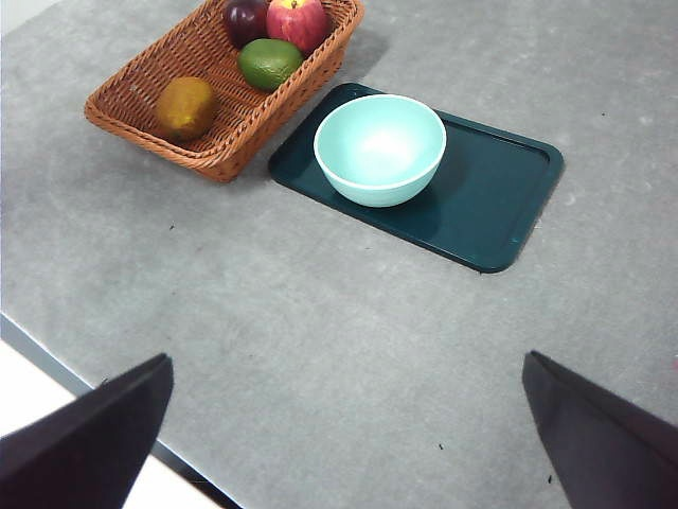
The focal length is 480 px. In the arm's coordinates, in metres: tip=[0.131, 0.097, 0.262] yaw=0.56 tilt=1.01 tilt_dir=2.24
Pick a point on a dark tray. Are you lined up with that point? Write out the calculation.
Dark tray: at (499, 190)
Where the gripper would land if lowered straight down: below the image
Error right in the image ~ 0.108 m
Error up in the image ~ 0.271 m
Image right, in the arm's axes = (cos(yaw), sin(yaw)) = (cos(0.56), sin(0.56)) = (0.847, 0.531)
Image up, in the arm's axes = (-sin(yaw), cos(yaw)) = (-0.531, 0.847)
Move = error right * image right + error up * image up = 0.108 * (0.847, 0.531) + 0.271 * (-0.531, 0.847) = (-0.052, 0.287) m
Target = tip + move = (0.131, 0.097) + (-0.052, 0.287) = (0.079, 0.384) m
Distance to move = sqrt((-0.052)**2 + 0.287**2) = 0.292 m
Lined up (within 0.02 m)? 0.292 >= 0.02, so no
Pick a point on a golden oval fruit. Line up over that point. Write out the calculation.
Golden oval fruit: at (189, 107)
Where the gripper would land if lowered straight down: below the image
Error right in the image ~ -0.193 m
Error up in the image ~ 0.359 m
Image right, in the arm's axes = (cos(yaw), sin(yaw)) = (cos(0.56), sin(0.56)) = (0.847, 0.531)
Image up, in the arm's axes = (-sin(yaw), cos(yaw)) = (-0.531, 0.847)
Move = error right * image right + error up * image up = -0.193 * (0.847, 0.531) + 0.359 * (-0.531, 0.847) = (-0.354, 0.202) m
Target = tip + move = (0.131, 0.097) + (-0.354, 0.202) = (-0.223, 0.299) m
Distance to move = sqrt((-0.354)**2 + 0.202**2) = 0.408 m
Lined up already (within 0.02 m)? 0.408 >= 0.02, so no
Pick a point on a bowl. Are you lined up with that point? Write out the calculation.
Bowl: at (380, 147)
Where the gripper would land if lowered straight down: below the image
Error right in the image ~ -0.001 m
Error up in the image ~ 0.322 m
Image right, in the arm's axes = (cos(yaw), sin(yaw)) = (cos(0.56), sin(0.56)) = (0.847, 0.531)
Image up, in the arm's axes = (-sin(yaw), cos(yaw)) = (-0.531, 0.847)
Move = error right * image right + error up * image up = -0.001 * (0.847, 0.531) + 0.322 * (-0.531, 0.847) = (-0.172, 0.272) m
Target = tip + move = (0.131, 0.097) + (-0.172, 0.272) = (-0.041, 0.369) m
Distance to move = sqrt((-0.172)**2 + 0.272**2) = 0.322 m
Lined up (within 0.02 m)? 0.322 >= 0.02, so no
